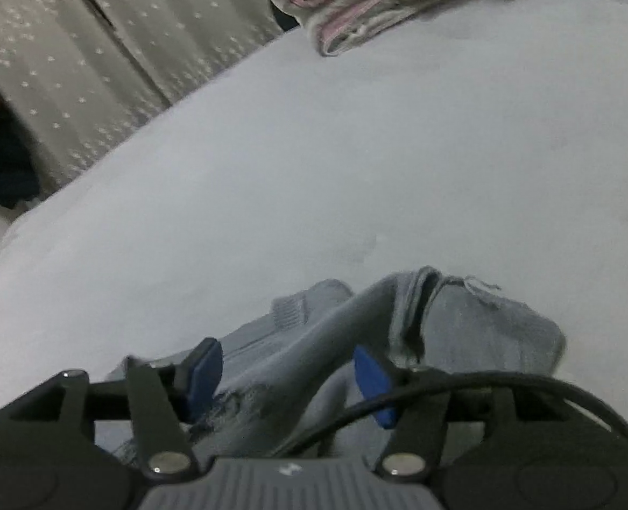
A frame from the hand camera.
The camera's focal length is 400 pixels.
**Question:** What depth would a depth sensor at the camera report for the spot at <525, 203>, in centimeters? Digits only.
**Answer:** 24.4

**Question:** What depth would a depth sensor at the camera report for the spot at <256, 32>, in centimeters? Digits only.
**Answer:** 212.1

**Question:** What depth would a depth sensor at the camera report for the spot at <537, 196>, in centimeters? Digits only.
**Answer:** 24.2

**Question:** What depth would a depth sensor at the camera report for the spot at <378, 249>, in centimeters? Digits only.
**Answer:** 28.5

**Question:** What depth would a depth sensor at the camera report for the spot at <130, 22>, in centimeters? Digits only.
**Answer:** 189.6

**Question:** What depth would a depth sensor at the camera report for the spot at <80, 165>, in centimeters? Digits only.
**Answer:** 225.9

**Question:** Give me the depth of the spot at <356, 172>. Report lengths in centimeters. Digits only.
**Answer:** 37.3

